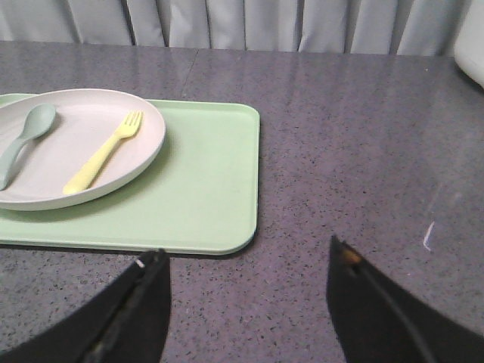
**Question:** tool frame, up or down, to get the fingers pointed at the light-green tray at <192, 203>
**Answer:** You'd move down.

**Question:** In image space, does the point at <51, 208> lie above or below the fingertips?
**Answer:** The point at <51, 208> appears above the fingertips in the frame.

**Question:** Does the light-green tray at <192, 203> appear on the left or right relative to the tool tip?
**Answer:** That's left.

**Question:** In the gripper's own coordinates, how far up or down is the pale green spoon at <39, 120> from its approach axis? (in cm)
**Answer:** You'd move 3.2 cm down.

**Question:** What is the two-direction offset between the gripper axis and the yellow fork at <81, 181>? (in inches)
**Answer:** Move the gripper 6.8 in left and 3.0 in down.

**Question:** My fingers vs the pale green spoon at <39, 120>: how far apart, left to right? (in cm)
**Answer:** 25.5 cm left.

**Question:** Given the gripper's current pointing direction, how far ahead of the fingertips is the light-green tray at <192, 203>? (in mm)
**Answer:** 244 mm from the fingertips.

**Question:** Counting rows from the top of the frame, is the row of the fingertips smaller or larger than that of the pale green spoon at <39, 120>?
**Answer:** The row number is larger for the fingertips.

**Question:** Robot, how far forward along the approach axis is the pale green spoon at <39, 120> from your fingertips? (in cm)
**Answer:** 36.1 cm from the fingertips.

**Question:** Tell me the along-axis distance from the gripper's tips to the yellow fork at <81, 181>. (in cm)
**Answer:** It's 26.7 cm.

